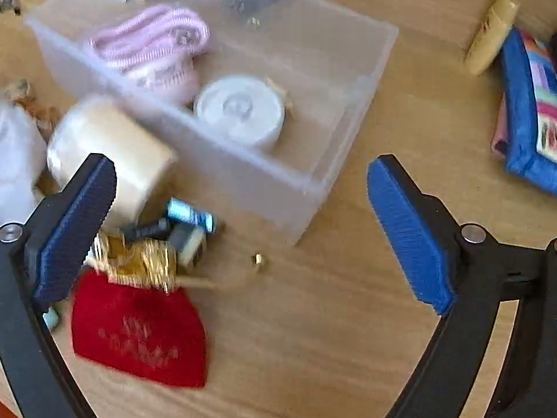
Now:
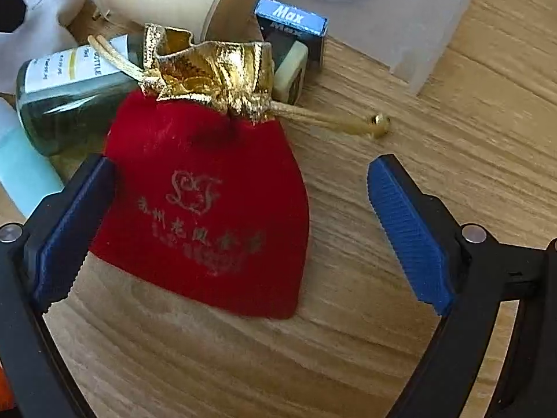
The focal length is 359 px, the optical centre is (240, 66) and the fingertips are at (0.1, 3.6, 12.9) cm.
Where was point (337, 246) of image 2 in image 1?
[230, 347]
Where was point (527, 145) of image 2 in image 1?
[391, 275]
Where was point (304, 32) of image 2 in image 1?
[200, 225]
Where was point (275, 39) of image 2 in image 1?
[181, 228]
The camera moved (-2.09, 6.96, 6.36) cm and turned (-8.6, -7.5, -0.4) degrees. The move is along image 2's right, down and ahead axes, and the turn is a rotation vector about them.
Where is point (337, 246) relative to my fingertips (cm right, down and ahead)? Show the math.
In image 1: (230, 347)
Lens distortion: too large to triangulate
Depth by eye ≈ 11.8 cm
Right of the camera ≈ 3.6 cm
Down from the camera ≈ 6.6 cm
From the fingertips = (right, down, depth) - fingertips = (3.6, 6.6, 11.8) - (0.1, 3.6, 12.9) = (3.5, 3.0, -1.1) cm
If I closed now, would that point be between the fingertips? no
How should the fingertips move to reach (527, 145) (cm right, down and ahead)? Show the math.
In image 1: (391, 275)
Lens distortion: too large to triangulate
Depth by eye ≈ 13.5 cm
Right of the camera ≈ 14.5 cm
Down from the camera ≈ 4.0 cm
From the fingertips = (right, down, depth) - fingertips = (14.5, 4.0, 13.5) - (0.1, 3.6, 12.9) = (14.4, 0.4, 0.6) cm
If I closed now, would that point be between the fingertips? no
